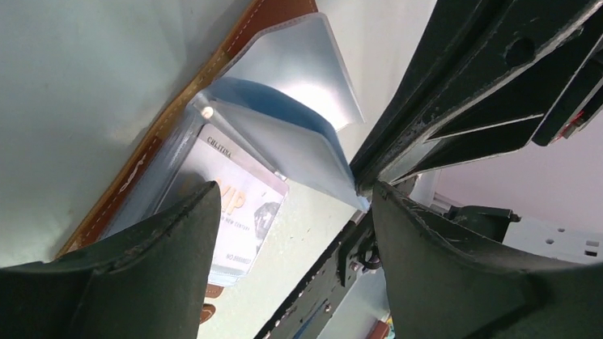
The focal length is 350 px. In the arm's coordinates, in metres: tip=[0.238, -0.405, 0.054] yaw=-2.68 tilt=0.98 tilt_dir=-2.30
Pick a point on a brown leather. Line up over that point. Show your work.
Brown leather: pixel (283, 2)
Going straight down, the gripper lands at: (246, 165)
Offset right in the image ≈ 0.039 m
Offset up in the image ≈ 0.065 m
Image right, in the arm's axes = (cos(yaw), sin(yaw)) = (cos(-2.68), sin(-2.68)) = (-0.895, -0.445)
Image up, in the arm's axes = (-sin(yaw), cos(yaw)) = (0.445, -0.895)
Move = offset right · image right + offset up · image up = 0.039 · (-0.895, -0.445) + 0.065 · (0.445, -0.895) = (-0.006, -0.076) m
Target = tip + move = (0.238, -0.405) + (-0.006, -0.076) = (0.232, -0.481) m
Length of the move = √((-0.006)² + (-0.076)²) = 0.076 m
Lined up to begin with (within 0.02 m)? 0.076 ≥ 0.02, so no
